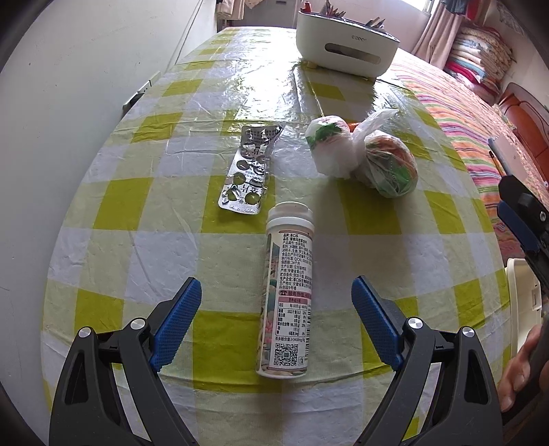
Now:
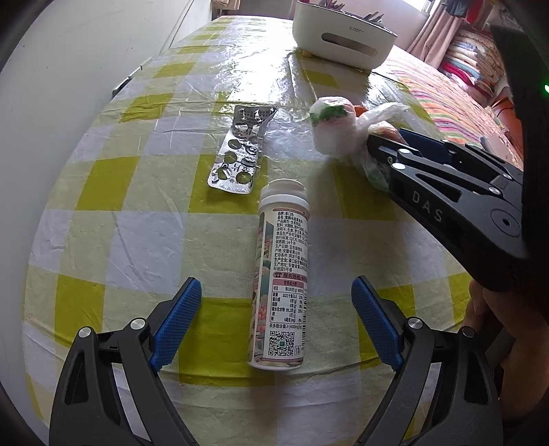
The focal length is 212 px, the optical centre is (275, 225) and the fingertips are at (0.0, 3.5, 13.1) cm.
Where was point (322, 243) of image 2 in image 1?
[326, 260]
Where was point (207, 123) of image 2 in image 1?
[216, 143]
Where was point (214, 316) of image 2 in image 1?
[226, 328]
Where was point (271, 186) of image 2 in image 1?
[277, 209]
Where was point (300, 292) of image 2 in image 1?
[304, 308]
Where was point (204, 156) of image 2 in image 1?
[214, 177]
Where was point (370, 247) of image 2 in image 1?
[374, 261]
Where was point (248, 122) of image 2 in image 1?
[256, 142]
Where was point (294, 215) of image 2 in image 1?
[299, 236]
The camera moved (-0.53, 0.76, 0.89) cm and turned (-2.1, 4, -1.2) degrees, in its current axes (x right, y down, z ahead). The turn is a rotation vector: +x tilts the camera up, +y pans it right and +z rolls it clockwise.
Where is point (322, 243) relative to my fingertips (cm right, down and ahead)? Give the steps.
In image 1: (326, 260)
Lens distortion: too large to triangulate
Depth ~ 14.4 cm
Right of the camera = (x - centre x) * depth / focal length = (322 - 275) * 14.4 / 212 = 3.2 cm
Down from the camera = (y - centre y) * depth / focal length = (243 - 225) * 14.4 / 212 = 1.2 cm
Offset = (right, down, depth) - fingertips = (3.2, 1.2, 14.4) - (0.0, 3.5, 13.1) = (3.2, -2.3, 1.3) cm
Between the fingers? no
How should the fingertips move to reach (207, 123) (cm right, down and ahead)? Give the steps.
In image 1: (216, 143)
Lens distortion: too large to triangulate
Depth ~ 18.1 cm
Right of the camera ~ -6.6 cm
Down from the camera ~ -9.9 cm
Offset = (right, down, depth) - fingertips = (-6.6, -9.9, 18.1) - (0.0, 3.5, 13.1) = (-6.6, -13.4, 5.0) cm
Between the fingers? no
